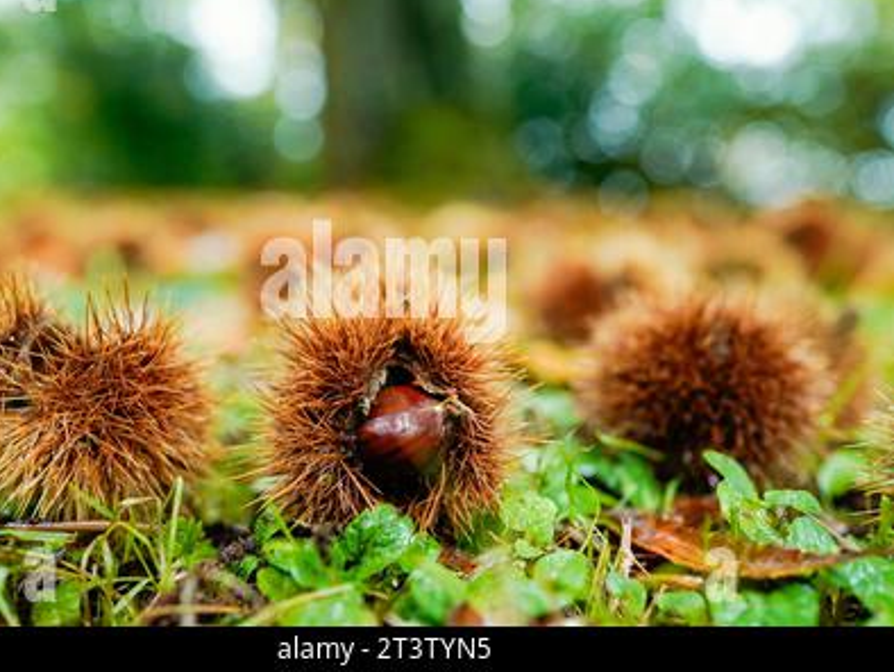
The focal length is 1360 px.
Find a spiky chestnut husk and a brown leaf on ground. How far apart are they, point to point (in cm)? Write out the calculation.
Spiky chestnut husk: at (69, 402), depth: about 34.7 cm
Brown leaf on ground: at (715, 546), depth: about 35.4 cm
Offset across the image: about 17.0 cm
Depth offset = 35.4 - 34.7 = 0.7 cm
Distance = sqrt(offset across the image^2 + depth offset^2) = sqrt(17.0^2 + 0.7^2) = 17.0 cm
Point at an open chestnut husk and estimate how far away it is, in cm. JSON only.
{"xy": [386, 421], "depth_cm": 33.4}
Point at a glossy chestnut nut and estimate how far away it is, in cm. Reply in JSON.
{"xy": [402, 439], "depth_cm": 33.3}
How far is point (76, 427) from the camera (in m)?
0.35
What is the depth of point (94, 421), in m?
0.35
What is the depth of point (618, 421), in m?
0.42
